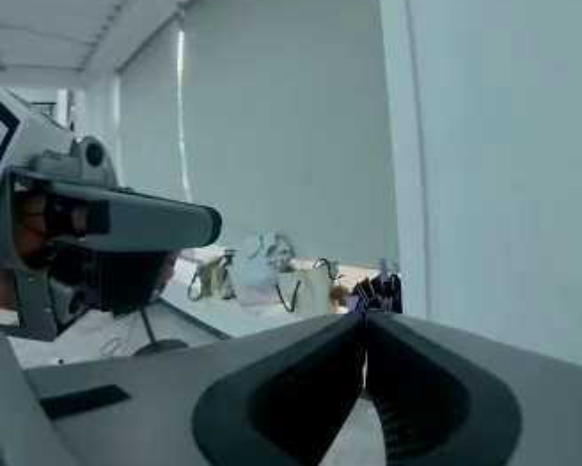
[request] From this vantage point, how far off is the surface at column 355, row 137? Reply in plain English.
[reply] Somewhere near 1120 mm.
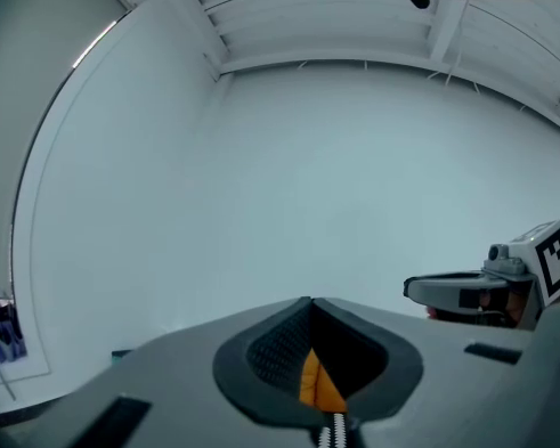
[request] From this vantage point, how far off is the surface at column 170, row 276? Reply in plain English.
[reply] Somewhere near 1331 mm.
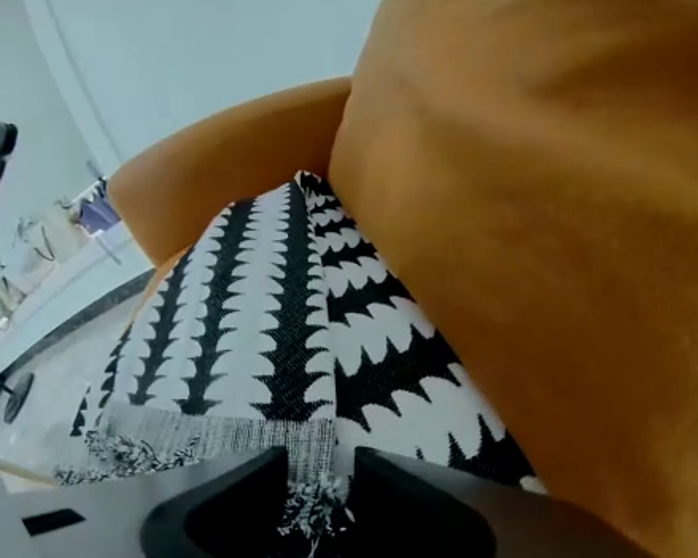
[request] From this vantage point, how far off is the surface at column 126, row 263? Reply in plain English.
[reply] Somewhere near 979 mm.
